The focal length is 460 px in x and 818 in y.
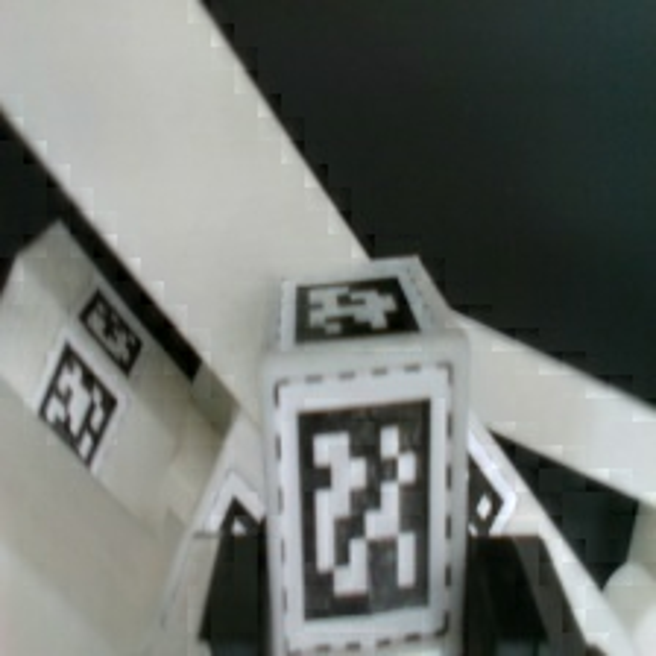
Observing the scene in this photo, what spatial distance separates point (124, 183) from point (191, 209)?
0.052ft

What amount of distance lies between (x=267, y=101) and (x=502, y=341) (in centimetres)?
10.8

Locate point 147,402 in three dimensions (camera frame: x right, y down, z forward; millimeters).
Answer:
(-68, 16, 170)

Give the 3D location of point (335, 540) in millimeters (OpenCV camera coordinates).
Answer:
(0, 20, 77)

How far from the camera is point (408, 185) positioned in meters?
0.20

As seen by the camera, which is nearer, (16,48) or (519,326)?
(16,48)

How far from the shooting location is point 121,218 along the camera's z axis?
112mm

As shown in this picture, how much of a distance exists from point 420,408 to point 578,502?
17.8 centimetres

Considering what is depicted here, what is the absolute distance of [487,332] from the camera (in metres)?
0.18

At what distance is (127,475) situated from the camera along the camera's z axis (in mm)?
168

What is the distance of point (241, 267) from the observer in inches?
4.57

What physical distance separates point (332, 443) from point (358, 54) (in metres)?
0.14

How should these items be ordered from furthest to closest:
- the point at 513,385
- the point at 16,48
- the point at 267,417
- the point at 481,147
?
the point at 481,147, the point at 513,385, the point at 16,48, the point at 267,417

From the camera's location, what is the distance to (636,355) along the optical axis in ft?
0.70

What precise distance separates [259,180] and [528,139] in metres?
0.14

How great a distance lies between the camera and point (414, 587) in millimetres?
79

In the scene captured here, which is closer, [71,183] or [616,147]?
[71,183]

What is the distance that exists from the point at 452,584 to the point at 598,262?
167 millimetres

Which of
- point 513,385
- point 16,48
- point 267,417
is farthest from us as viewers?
point 513,385

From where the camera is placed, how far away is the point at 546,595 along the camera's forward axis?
75 millimetres

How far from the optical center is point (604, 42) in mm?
200

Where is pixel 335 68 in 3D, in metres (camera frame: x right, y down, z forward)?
(0.001, -0.060, 0.193)

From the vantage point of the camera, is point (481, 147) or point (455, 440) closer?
point (455, 440)
